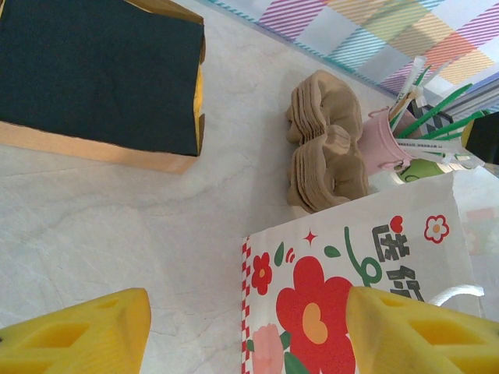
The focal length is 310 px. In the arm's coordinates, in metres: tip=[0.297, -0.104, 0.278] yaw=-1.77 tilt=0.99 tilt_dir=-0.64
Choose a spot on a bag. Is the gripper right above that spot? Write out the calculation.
Bag: pixel (395, 241)
Going straight down, the gripper lands at: (102, 314)
Offset right in the picture ≈ 0.144 m
Offset up in the picture ≈ 0.043 m
Picture right, in the arm's axes = (cos(yaw), sin(yaw)) = (cos(-1.77), sin(-1.77)) = (-0.198, -0.980)
Picture up, in the arm's axes = (-sin(yaw), cos(yaw)) = (0.980, -0.198)
Move = offset right * picture right + offset up * picture up = 0.144 * (-0.198, -0.980) + 0.043 * (0.980, -0.198) = (0.014, -0.150) m
New position = tip + move = (0.297, -0.104) + (0.014, -0.150) = (0.311, -0.254) m
Distance to move = sqrt(0.014^2 + (-0.150)^2) = 0.151 m
Lined up (within 0.02 m)? 0.151 >= 0.02, so no
